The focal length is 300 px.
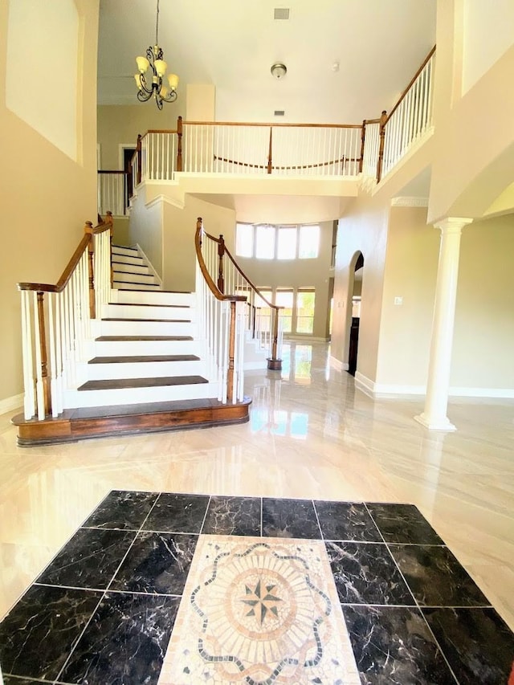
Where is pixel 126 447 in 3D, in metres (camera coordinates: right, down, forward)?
(-1.06, 0.85, 2.43)

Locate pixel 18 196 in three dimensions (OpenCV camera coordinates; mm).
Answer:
(-2529, -1547, 3170)

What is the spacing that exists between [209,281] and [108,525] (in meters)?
2.33

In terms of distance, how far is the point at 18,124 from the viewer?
312 centimetres

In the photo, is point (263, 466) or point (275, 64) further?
point (275, 64)

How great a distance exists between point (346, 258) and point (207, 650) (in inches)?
237

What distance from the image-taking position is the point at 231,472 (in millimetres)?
2135

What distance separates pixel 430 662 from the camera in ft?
3.28

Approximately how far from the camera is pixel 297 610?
3.78 feet

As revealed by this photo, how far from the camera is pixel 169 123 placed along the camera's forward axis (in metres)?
7.22

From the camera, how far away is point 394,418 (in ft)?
11.2

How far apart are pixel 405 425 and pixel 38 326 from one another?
3.58 metres

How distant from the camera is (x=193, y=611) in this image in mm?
1145

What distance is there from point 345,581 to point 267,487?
2.45 feet

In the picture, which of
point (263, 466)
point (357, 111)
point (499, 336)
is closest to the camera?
point (263, 466)

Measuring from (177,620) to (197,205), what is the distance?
6.41 metres

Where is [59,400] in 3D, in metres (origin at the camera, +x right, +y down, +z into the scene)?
(-1.70, 0.50, 2.58)

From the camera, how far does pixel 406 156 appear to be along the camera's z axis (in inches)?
140

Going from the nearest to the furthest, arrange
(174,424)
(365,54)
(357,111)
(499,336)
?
1. (174,424)
2. (499,336)
3. (365,54)
4. (357,111)

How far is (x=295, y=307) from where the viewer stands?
12648 mm

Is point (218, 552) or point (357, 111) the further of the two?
point (357, 111)

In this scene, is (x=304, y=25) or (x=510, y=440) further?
(x=304, y=25)

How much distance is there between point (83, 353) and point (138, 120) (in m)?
7.05
